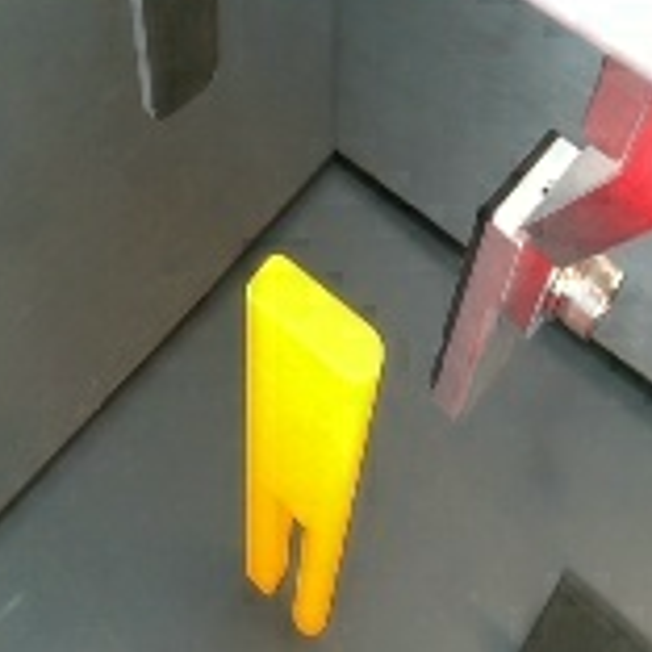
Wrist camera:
What's the z-distance of the spot at x=315, y=545 from the camera, in cm? 23.2 centimeters
What's the z-distance of the spot at x=286, y=81 from the camera, in cm? 39.7 centimeters
What's the z-distance of the spot at x=60, y=177 from the camera, in cm? 30.6 centimeters
What's the z-distance of the spot at x=77, y=165 from the camera, in cm? 31.1 centimeters
